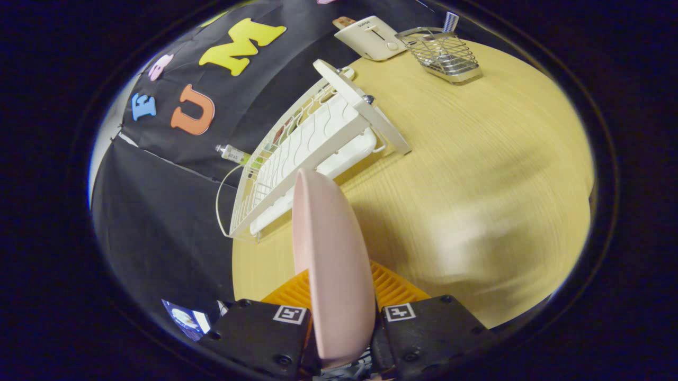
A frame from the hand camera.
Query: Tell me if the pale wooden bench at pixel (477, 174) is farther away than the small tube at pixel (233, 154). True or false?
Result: False
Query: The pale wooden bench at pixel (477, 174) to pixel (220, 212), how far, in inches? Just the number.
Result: 43.1
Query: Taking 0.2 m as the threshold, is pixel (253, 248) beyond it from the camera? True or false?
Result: True
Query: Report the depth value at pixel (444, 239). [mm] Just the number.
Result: 110
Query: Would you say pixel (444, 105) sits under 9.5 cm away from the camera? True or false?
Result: False
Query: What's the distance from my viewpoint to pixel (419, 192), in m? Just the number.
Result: 0.141
